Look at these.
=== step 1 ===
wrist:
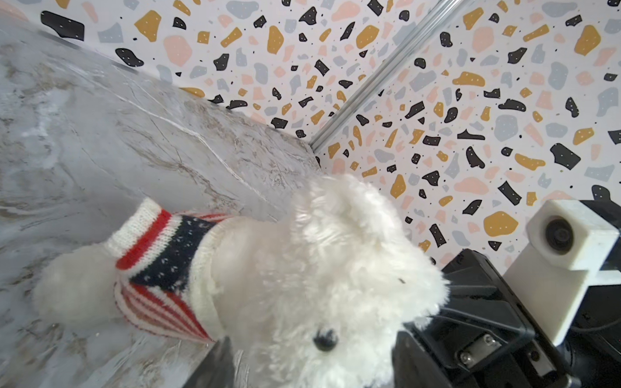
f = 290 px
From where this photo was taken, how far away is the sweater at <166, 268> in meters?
0.178
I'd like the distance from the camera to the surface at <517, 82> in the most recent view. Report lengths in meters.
0.696
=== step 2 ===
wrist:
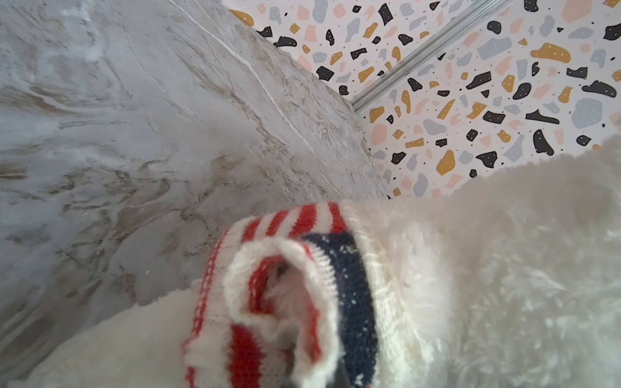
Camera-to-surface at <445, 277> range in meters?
0.117
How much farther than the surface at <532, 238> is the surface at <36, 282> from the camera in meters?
0.069
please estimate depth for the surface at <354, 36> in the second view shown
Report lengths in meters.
0.702
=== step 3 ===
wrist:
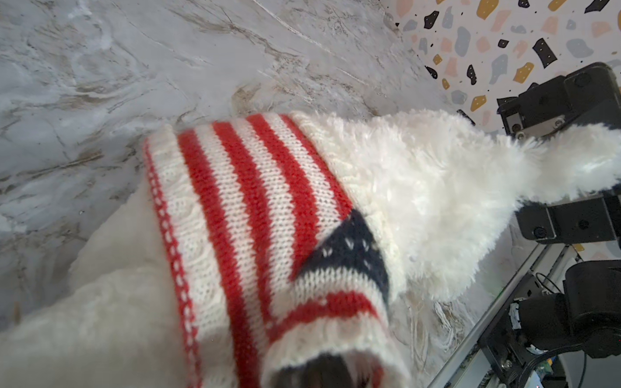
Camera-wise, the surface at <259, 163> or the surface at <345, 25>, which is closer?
surface at <259, 163>
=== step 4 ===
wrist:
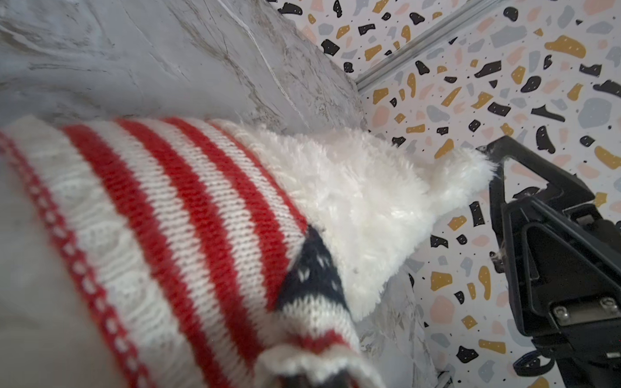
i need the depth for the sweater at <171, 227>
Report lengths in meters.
0.075
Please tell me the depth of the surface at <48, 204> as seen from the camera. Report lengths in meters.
0.069
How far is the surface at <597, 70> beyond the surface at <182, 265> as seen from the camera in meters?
0.525
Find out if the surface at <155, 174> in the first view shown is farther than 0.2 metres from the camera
Yes
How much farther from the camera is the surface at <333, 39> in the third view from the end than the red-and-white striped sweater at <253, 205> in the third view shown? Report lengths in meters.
0.595
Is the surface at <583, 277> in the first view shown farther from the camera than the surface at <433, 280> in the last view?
No
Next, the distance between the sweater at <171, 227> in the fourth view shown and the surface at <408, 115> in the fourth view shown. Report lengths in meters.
0.811
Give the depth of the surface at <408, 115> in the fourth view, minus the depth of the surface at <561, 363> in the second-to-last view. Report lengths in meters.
0.355
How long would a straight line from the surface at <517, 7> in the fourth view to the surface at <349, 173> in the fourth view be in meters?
0.824
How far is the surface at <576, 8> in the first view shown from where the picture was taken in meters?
0.648
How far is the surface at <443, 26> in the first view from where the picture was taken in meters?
0.799
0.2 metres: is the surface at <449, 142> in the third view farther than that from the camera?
No
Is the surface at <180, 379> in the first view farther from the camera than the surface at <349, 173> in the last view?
Yes
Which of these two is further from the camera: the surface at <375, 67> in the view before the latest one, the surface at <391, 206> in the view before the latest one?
surface at <375, 67> in the view before the latest one
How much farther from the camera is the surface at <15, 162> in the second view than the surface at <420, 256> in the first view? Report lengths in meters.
0.055
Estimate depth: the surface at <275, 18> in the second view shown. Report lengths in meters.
0.609
